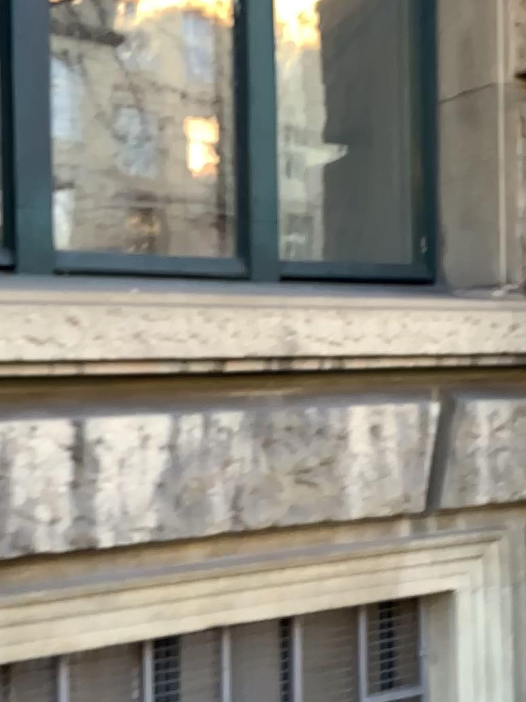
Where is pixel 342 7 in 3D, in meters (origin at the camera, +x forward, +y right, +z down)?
(3.59, 0.26, -1.13)

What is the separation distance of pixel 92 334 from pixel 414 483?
2.66ft

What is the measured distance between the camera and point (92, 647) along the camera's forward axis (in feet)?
7.08

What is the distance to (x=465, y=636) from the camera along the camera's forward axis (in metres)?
2.54

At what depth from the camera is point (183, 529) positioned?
6.97 ft

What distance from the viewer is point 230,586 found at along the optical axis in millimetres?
2210

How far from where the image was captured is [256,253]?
2.56 m

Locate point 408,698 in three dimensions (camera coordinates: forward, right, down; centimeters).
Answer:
(265, 36, 84)

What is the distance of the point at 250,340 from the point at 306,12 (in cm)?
189

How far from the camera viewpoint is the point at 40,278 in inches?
82.2

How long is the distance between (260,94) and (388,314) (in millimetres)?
630

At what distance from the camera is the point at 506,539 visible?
2.52 meters

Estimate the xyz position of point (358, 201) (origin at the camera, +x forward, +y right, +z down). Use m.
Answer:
(3.61, 0.31, -0.49)

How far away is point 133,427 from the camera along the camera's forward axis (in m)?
2.07

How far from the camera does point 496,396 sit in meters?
2.43
